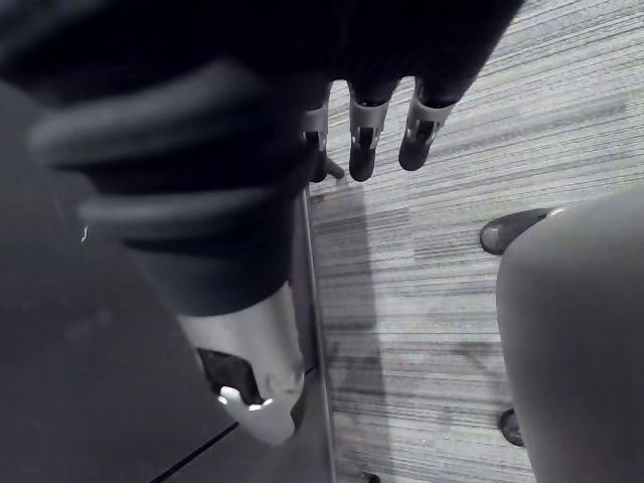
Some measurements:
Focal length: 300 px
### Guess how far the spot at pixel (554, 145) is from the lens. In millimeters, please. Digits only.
483

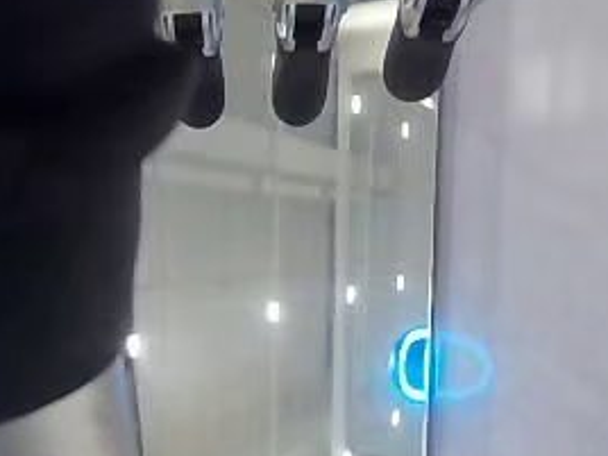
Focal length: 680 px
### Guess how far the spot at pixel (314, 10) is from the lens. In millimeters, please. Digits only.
162

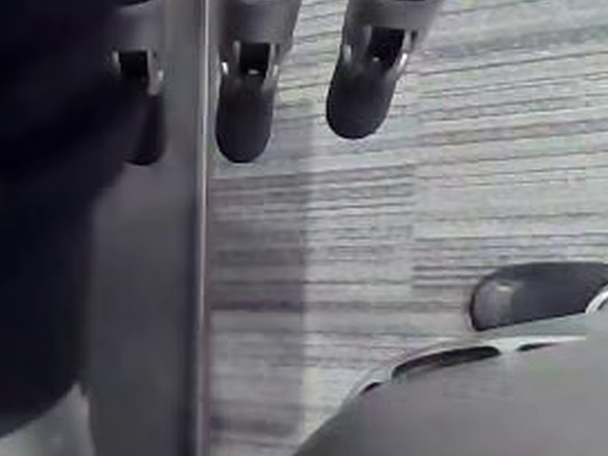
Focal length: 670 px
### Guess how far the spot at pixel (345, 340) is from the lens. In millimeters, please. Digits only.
612

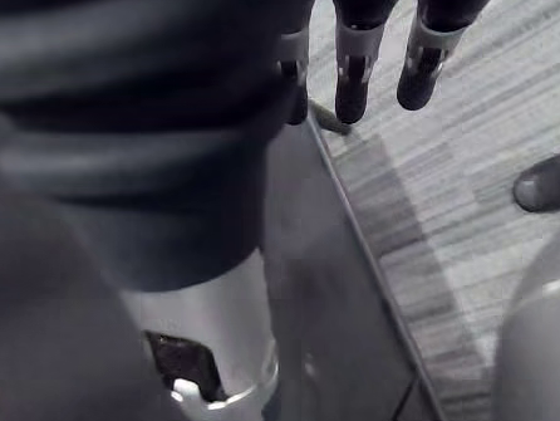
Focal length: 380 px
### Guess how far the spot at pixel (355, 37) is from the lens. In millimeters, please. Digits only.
121

